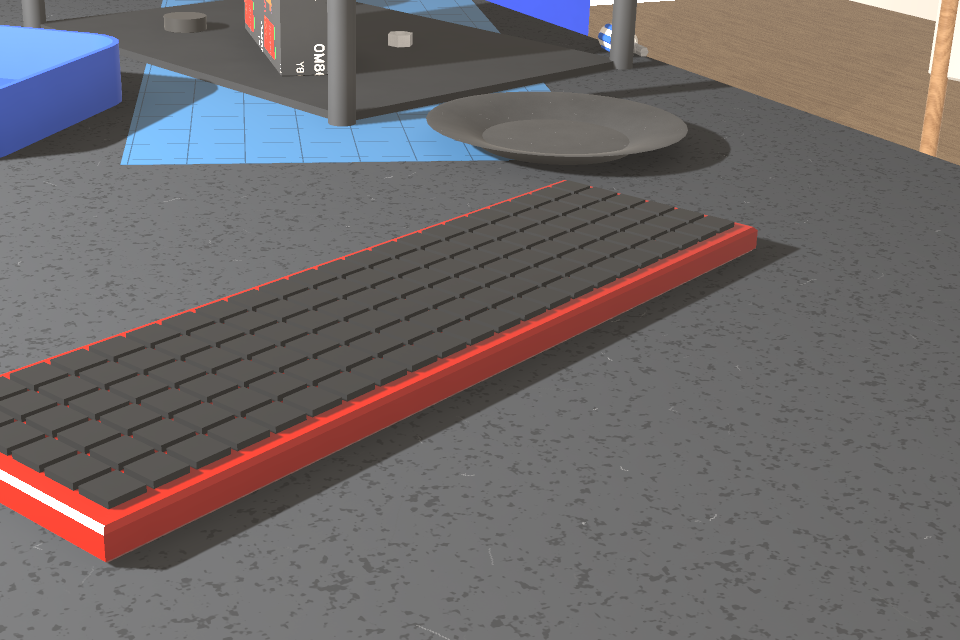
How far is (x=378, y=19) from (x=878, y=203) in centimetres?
62.0

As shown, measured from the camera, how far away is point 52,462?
506 millimetres

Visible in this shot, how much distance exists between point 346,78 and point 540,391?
0.449m

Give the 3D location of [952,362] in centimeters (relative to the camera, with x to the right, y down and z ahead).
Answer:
(21.4, 1.9, 65.5)

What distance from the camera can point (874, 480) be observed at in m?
0.547

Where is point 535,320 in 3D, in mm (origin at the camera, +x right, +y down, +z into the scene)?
(25, 0, 649)

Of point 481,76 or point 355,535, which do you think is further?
point 481,76

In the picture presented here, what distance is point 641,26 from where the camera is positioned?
6.172 m

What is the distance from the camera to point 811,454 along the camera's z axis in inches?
22.27

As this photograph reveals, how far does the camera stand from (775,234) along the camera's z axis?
0.818 m

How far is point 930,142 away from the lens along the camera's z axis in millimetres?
2363

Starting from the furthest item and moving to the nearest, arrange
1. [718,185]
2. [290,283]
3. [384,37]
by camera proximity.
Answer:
[384,37] > [718,185] > [290,283]

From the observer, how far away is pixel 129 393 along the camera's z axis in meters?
0.558

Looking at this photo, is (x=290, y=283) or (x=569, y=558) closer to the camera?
(x=569, y=558)

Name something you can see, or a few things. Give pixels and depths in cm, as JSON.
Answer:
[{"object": "cap", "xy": [185, 22], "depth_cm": 126.4}, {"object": "plate", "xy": [556, 126], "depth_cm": 101.2}]

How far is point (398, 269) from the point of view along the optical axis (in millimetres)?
696

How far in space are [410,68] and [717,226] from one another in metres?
0.456

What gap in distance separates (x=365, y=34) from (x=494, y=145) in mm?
394
